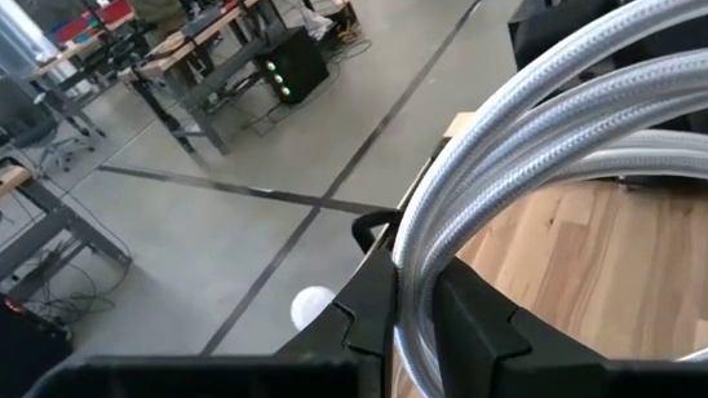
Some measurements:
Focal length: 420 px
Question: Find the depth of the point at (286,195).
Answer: About 8.9 ft.

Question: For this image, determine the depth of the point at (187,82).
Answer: The point at (187,82) sits about 10.9 ft away.

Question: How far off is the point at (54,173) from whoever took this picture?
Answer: I'd say 17.0 ft.

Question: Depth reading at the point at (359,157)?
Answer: It's 8.8 ft away.

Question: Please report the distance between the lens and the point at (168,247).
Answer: 9.4 ft or so.

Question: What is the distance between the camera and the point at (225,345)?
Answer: That's 6.5 ft.

